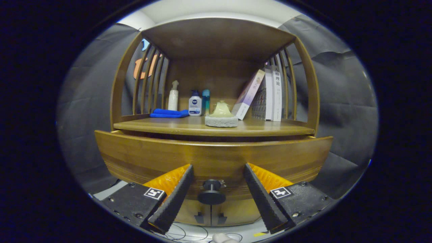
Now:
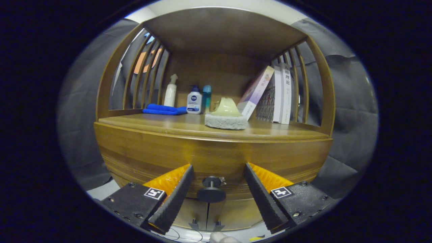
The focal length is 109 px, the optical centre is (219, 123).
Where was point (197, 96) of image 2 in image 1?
[197, 100]
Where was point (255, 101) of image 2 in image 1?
[248, 103]
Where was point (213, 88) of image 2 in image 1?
[211, 92]
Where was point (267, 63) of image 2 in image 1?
[260, 66]
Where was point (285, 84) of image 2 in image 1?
[275, 85]
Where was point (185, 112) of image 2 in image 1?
[188, 115]
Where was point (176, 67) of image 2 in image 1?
[176, 73]
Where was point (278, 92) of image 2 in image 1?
[269, 93]
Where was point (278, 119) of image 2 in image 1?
[271, 117]
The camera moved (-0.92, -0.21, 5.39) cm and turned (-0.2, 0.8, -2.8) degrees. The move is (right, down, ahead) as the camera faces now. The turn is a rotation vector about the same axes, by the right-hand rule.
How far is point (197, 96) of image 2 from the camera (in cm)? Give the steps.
Same point in image 1: (197, 100)
Lens distortion: too large to triangulate
Estimated depth ≈ 42.4 cm
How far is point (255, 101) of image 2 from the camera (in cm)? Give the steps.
Same point in image 1: (248, 103)
Lens distortion: small
Corrected for the turn = (248, 103) rotated by (0.2, -0.8, 2.8) degrees = (247, 104)
Disparity in x = 247 - 255 = -8 px, too small to triangulate
Estimated depth ≈ 31.5 cm
